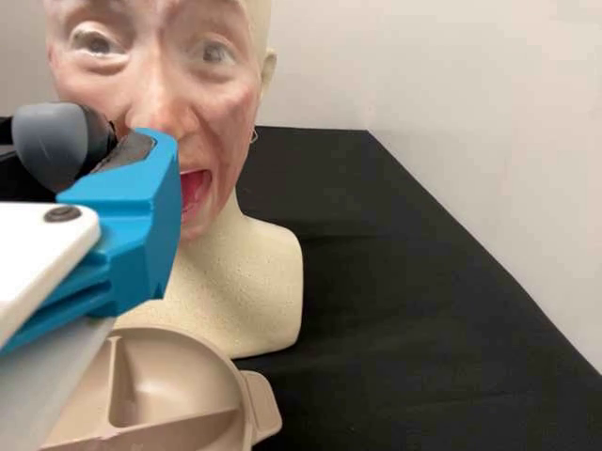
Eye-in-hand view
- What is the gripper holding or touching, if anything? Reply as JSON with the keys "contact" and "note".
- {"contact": "unclear", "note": "a rounded dark grey object is beside the blue part, but its contact can't be confirmed"}
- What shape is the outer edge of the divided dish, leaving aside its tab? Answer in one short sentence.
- The part of its outer edge in view is rounded.
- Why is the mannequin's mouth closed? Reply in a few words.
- It isn't closed; it's open.
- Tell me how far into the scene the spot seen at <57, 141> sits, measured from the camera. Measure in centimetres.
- 8.9 cm
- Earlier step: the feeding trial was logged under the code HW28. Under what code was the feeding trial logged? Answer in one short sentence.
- The feeding trial was logged under the code HW28.
